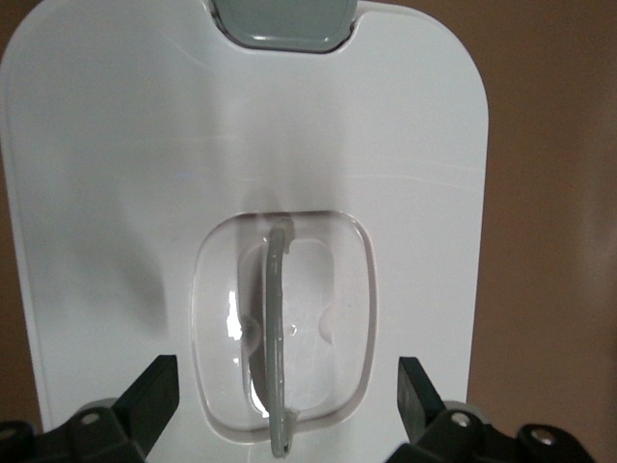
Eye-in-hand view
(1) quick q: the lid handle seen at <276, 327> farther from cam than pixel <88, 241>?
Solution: yes
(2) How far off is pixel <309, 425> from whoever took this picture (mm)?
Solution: 223 millimeters
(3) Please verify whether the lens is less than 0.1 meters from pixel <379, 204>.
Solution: no
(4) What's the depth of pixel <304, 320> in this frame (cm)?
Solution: 20.4 centimeters
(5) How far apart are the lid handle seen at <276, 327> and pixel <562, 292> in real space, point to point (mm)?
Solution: 404 millimeters
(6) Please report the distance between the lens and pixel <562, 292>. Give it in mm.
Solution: 443 millimeters
